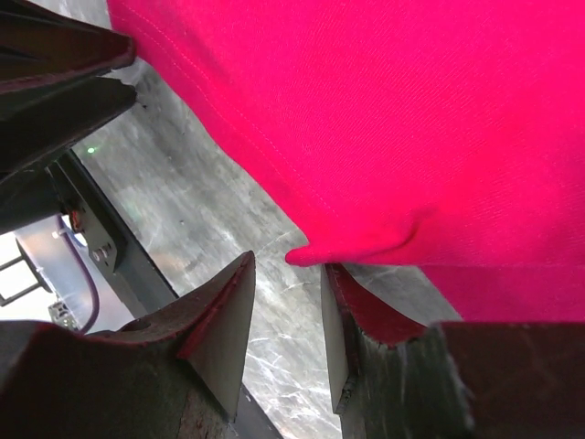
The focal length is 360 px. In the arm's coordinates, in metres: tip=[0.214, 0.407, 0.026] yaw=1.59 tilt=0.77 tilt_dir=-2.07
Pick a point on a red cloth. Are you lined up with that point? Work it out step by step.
Red cloth: at (413, 128)
Spot straight below the gripper: (293, 257)
Error right in the image ≈ 0.043 m
Error up in the image ≈ 0.063 m
Image right, in the arm's axes = (cos(yaw), sin(yaw)) = (cos(1.59), sin(1.59)) = (-0.019, 1.000)
Image up, in the arm's axes = (-sin(yaw), cos(yaw)) = (-1.000, -0.019)
Move = error right * image right + error up * image up = 0.043 * (-0.019, 1.000) + 0.063 * (-1.000, -0.019) = (-0.064, 0.042) m
New position = tip + move = (0.214, 0.407) + (-0.064, 0.042) = (0.150, 0.449) m
Distance to move = sqrt((-0.064)^2 + 0.042^2) = 0.077 m
Lined up (within 0.02 m)? 0.077 >= 0.02, so no
